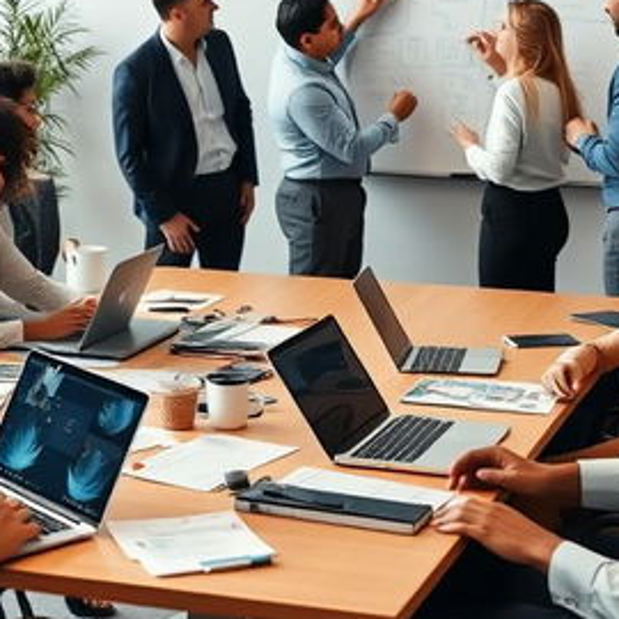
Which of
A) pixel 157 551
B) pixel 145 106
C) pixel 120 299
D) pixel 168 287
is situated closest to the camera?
pixel 157 551

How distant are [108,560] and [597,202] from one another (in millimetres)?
4947

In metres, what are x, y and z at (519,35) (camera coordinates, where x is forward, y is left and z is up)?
(6.47, -0.72, 0.94)

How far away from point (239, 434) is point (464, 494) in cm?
58

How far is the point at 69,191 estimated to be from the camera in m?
8.16

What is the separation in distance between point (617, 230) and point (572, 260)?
160cm

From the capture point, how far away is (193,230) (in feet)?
21.7

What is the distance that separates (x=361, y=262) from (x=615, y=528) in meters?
4.07

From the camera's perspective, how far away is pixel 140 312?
4.72 meters

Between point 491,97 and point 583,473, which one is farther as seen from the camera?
point 491,97

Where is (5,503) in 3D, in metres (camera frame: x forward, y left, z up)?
(2.79, 0.45, -0.29)

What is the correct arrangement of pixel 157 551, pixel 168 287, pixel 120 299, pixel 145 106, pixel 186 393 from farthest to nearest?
pixel 145 106 > pixel 168 287 > pixel 120 299 > pixel 186 393 > pixel 157 551

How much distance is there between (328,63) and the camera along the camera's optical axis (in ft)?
22.6

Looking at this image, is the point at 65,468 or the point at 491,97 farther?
the point at 491,97

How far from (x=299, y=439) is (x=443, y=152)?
4.15 meters

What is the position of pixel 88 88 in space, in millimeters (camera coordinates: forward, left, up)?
(7981, 940, 939)

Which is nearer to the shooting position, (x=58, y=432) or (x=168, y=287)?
(x=58, y=432)

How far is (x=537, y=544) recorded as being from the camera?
284 centimetres

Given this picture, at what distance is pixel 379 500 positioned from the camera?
3101 millimetres

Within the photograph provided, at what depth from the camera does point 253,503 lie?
311cm

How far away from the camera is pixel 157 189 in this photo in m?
6.57

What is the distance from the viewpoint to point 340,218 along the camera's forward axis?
679cm

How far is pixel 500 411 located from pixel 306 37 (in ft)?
10.1
